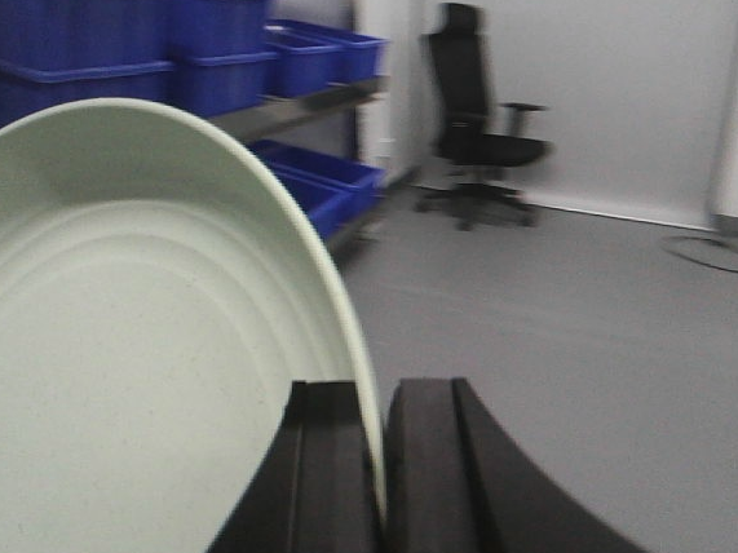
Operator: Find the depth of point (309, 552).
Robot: 8 cm
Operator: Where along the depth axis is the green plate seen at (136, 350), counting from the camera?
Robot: 18 cm
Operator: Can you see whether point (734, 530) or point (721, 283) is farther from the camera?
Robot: point (721, 283)
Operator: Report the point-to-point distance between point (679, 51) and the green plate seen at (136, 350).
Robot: 382 cm
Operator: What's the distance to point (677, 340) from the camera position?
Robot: 222 cm
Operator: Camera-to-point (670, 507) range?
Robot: 149 cm
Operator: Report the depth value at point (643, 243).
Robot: 327 cm
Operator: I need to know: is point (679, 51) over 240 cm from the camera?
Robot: yes
